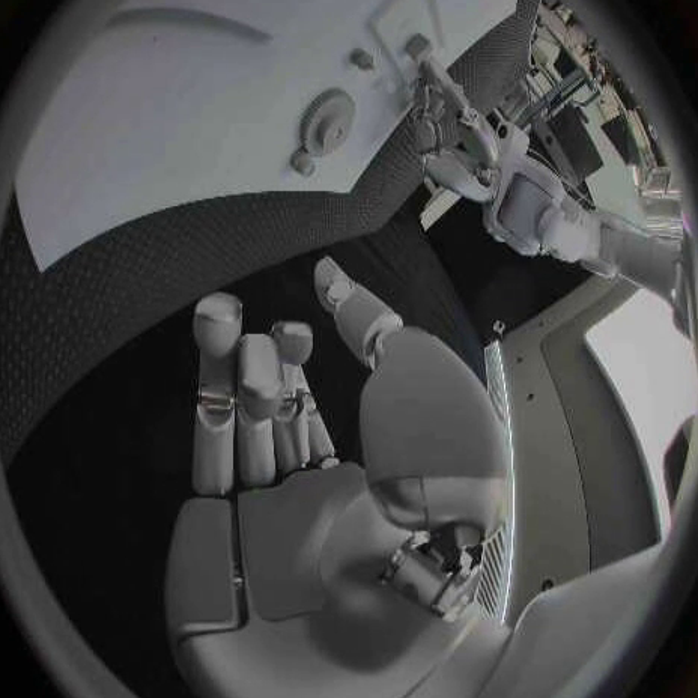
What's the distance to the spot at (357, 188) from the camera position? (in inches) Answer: 13.2 inches
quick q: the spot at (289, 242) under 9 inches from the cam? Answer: no
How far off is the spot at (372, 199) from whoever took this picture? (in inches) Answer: 16.9 inches
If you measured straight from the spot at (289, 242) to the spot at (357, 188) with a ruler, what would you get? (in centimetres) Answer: 15.4 centimetres
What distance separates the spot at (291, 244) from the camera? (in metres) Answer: 0.327 metres
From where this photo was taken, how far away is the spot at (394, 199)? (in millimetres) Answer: 545 millimetres
